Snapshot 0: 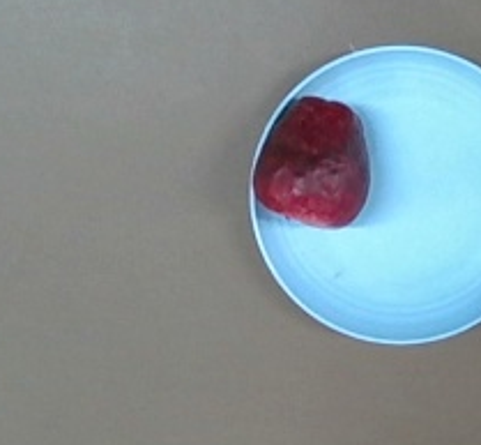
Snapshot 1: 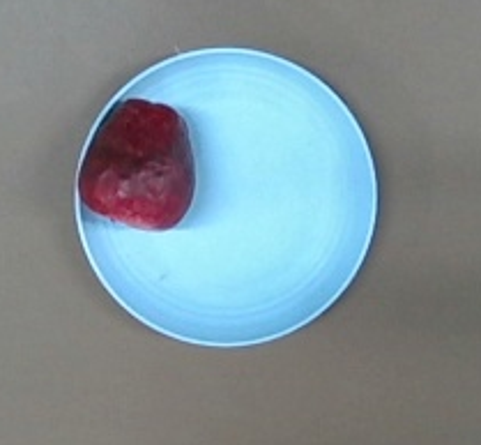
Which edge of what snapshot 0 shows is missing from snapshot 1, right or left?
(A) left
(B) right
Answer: A
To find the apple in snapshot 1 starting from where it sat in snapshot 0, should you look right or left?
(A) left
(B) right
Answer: A
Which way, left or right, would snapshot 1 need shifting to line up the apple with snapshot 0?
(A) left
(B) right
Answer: B
